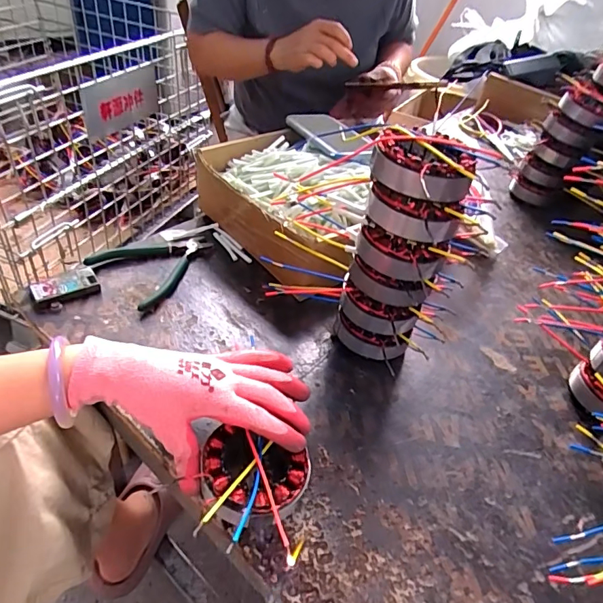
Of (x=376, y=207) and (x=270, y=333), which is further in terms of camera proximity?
(x=270, y=333)

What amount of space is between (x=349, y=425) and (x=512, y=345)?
25.7cm

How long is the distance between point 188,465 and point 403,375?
0.249 metres

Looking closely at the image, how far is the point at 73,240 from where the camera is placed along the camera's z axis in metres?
1.199

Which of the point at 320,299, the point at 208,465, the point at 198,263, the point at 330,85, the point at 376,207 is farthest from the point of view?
the point at 330,85

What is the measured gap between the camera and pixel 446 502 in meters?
0.410

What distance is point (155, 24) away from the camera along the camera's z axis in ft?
4.484

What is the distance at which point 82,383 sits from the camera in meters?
0.341

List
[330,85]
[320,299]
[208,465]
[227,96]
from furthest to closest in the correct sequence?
[227,96] > [330,85] > [320,299] > [208,465]

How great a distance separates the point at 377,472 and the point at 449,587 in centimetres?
10.2

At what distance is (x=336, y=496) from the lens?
398 millimetres

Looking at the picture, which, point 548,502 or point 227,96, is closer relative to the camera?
point 548,502

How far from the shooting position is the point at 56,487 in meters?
0.436

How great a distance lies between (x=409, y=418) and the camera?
471 millimetres

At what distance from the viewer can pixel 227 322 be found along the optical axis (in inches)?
20.77

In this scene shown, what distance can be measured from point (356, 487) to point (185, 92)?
1274 mm

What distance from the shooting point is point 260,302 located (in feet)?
1.822

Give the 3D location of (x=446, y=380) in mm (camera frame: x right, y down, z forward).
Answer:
(161, 88, 516)

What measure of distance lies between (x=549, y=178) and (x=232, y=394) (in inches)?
28.92

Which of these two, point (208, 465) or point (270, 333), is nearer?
point (208, 465)

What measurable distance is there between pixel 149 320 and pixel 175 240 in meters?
0.138

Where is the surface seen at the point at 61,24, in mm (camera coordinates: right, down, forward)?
(-783, -904, 1518)

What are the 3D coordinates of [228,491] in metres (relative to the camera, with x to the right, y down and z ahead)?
(-0.055, 0.142, 0.348)
